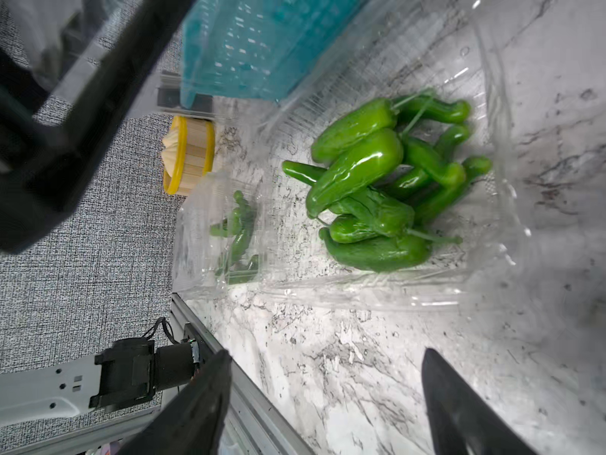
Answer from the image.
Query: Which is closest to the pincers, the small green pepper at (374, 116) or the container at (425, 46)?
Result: the small green pepper
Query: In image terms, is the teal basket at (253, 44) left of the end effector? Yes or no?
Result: yes
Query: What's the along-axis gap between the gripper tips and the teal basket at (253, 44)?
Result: around 0.196 metres
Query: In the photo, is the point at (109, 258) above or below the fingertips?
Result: above
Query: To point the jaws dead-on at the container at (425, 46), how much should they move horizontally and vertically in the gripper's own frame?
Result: right: 0.065 metres, up: 0.109 metres
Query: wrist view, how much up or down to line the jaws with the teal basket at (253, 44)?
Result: up: 0.116 metres
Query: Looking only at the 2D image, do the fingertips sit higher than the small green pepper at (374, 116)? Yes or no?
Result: no
